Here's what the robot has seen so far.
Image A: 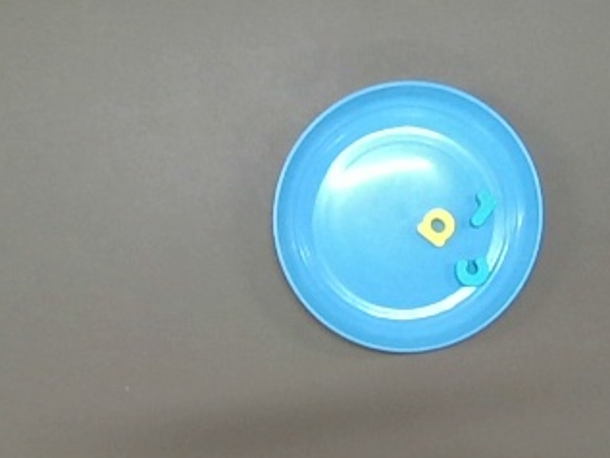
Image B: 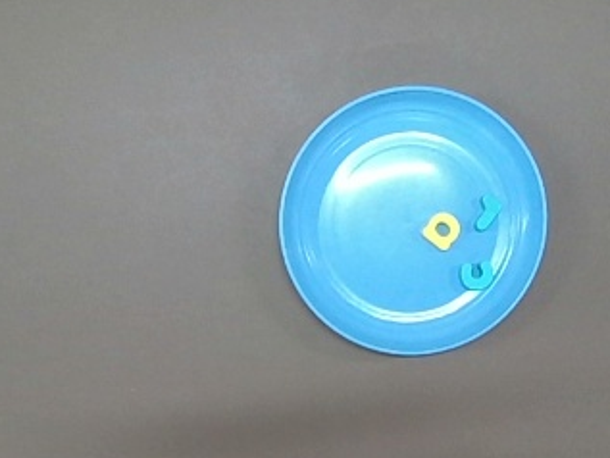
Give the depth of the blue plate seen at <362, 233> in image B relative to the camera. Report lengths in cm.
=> 57.1 cm.
